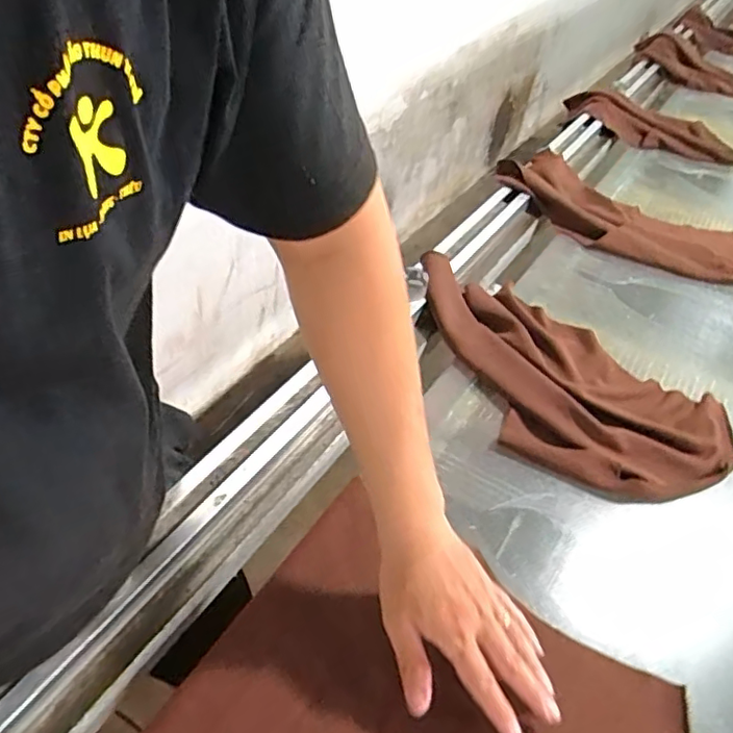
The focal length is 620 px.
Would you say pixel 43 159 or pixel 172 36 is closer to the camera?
pixel 43 159

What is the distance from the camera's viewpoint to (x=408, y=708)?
1.480 feet

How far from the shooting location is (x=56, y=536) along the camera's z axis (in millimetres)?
323

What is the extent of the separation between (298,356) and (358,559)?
1.238 metres

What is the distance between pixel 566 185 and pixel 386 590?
2.827 ft

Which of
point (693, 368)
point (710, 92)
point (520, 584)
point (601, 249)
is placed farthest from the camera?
point (710, 92)

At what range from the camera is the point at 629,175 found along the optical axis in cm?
128.8

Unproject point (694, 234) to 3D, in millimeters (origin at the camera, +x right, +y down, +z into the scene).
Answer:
(583, -232, 1092)

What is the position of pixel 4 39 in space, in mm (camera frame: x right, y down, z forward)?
(-110, -99, 199)

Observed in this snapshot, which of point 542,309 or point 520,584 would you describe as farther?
point 542,309

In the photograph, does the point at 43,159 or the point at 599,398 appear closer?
the point at 43,159

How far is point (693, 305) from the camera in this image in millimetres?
905

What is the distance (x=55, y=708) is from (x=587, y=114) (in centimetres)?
143.6

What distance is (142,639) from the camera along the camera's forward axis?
19.50 inches

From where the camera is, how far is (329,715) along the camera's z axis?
465mm

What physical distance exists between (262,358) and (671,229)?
3.525 ft

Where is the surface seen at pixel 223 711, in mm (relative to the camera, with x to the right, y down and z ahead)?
(-110, 267, 466)

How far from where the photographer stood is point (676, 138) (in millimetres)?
1302

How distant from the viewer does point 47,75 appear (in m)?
0.214

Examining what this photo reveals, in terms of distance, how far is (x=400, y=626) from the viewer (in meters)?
0.464

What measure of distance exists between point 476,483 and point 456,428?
7.9cm

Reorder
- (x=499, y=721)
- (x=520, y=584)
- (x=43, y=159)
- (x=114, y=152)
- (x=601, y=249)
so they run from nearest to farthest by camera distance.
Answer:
(x=43, y=159) < (x=114, y=152) < (x=499, y=721) < (x=520, y=584) < (x=601, y=249)

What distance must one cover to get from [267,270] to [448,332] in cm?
87.2
